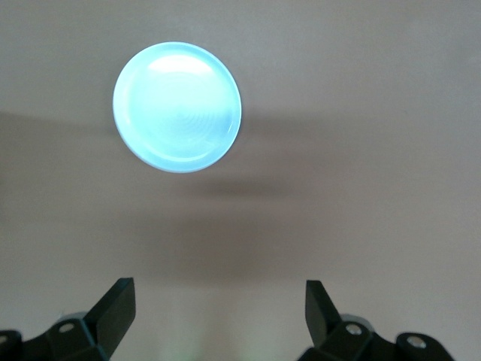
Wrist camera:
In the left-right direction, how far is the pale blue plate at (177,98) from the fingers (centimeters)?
8.3 cm to the left.
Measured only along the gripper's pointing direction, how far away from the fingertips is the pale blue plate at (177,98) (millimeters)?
289 mm.
